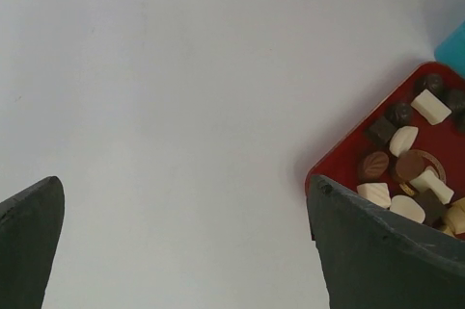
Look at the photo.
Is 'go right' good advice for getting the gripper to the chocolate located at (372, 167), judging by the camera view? Yes.
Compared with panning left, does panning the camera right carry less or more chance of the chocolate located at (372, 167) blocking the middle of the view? More.
